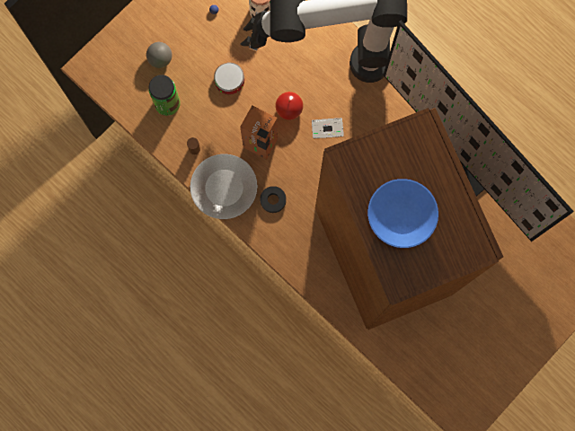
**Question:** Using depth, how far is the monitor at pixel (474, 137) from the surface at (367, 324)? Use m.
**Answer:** Around 0.56 meters

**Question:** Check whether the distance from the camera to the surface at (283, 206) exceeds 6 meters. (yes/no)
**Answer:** No

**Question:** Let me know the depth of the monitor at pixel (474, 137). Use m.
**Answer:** Around 2.41 meters

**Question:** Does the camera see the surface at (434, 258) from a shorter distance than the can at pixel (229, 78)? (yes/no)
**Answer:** Yes

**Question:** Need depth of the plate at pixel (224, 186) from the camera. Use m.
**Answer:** Around 2.71 meters

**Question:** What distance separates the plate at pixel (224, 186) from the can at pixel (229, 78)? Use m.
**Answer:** Around 0.30 meters

